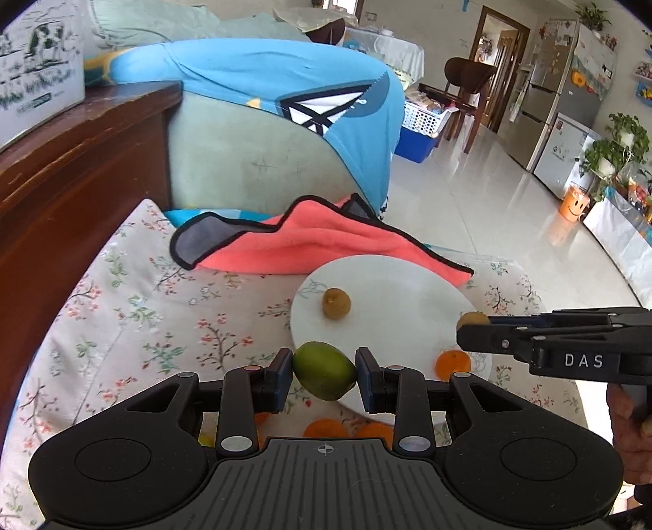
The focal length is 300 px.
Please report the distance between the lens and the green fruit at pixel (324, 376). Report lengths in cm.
14.0 cm or so.
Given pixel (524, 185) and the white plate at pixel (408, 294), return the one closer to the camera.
The closer one is the white plate at pixel (408, 294).
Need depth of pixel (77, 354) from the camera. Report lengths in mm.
193 mm or so.
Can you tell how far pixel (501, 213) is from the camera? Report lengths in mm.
I'd estimate 1443 mm.
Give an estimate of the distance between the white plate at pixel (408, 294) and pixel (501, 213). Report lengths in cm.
About 146.2 cm, straight-line.
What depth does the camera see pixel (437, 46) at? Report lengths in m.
Roughly 3.113 m from the viewpoint.
